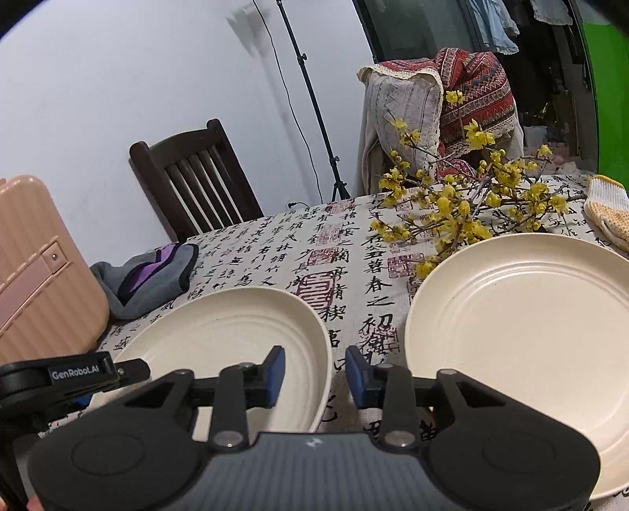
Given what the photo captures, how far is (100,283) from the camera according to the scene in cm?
31.8

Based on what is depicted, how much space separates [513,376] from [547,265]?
11.1cm

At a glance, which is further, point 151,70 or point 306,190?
point 306,190

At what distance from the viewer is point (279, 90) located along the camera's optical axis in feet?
4.593

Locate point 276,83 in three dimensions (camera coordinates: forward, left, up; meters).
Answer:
(1.376, 0.219, 1.144)

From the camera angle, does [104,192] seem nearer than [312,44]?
Yes

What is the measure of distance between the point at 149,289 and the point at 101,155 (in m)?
0.394

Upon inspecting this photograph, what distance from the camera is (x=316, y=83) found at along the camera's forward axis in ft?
4.204

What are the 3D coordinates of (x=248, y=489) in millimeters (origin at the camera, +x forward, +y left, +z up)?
(40, 12, -36)

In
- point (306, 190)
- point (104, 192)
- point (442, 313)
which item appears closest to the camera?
point (442, 313)

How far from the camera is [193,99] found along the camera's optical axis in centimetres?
77.0

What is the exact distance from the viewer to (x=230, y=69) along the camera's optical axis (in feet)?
3.288

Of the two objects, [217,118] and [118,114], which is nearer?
[118,114]

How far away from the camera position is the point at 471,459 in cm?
4.4

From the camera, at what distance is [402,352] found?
180 millimetres

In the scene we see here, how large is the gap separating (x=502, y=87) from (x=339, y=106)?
0.951 m

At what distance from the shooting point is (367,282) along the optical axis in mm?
254

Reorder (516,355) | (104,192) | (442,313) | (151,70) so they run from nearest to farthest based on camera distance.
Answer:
(516,355) < (442,313) < (104,192) < (151,70)

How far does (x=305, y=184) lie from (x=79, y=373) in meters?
1.682

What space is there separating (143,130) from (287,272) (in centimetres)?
62.1

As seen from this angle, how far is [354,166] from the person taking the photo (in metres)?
1.515

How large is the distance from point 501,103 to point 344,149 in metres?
0.968

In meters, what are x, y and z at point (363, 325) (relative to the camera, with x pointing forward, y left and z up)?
(0.212, -0.035, -0.030)
